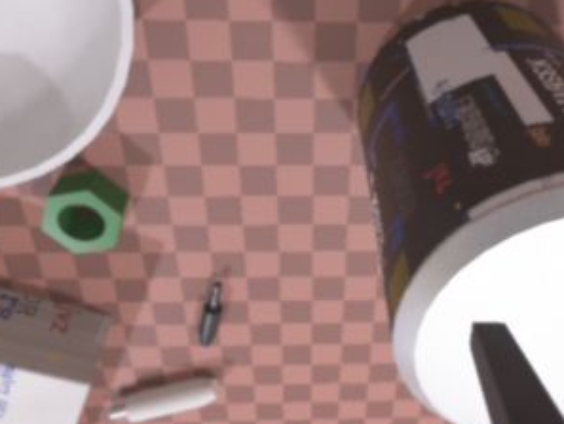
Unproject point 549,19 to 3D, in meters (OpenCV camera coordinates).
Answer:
(0.087, -0.062, 0.193)

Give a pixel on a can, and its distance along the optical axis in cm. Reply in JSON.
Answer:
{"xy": [538, 223], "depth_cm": 10.6}

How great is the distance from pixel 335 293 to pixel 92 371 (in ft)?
0.329

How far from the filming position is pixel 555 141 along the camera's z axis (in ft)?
0.381

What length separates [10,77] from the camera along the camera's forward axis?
0.206 m

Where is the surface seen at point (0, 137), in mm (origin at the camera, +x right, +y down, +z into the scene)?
(-88, -24, 206)

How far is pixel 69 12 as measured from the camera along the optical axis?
191mm

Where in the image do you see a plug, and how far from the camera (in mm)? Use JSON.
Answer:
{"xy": [211, 316], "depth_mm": 265}

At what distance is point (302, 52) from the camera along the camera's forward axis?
0.666ft

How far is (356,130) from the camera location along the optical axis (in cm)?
22.0

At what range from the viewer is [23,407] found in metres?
0.257

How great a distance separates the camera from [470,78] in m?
0.146

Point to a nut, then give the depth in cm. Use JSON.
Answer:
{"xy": [78, 225], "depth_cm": 24.1}

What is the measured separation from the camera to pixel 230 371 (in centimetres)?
29.7
